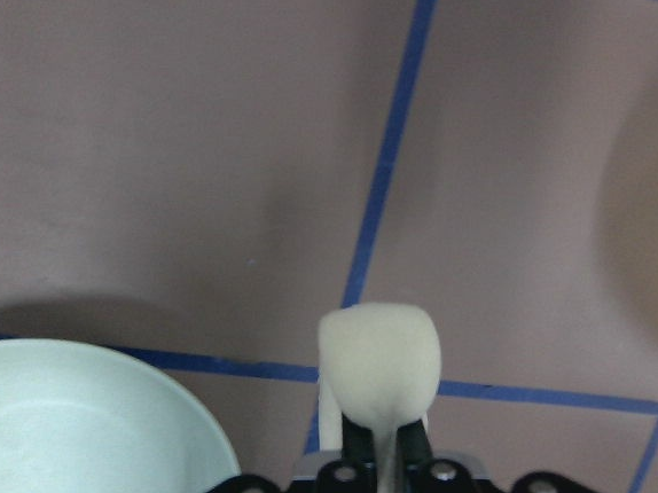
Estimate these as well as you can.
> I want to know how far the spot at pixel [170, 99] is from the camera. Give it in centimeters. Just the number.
25.7
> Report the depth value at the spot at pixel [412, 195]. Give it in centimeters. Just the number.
29.7
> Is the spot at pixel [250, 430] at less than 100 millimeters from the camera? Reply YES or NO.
NO.
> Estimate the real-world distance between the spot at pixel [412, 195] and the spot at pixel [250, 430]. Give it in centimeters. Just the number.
16.4
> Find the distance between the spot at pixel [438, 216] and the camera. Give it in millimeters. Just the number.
304
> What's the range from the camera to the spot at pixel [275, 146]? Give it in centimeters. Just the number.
27.4
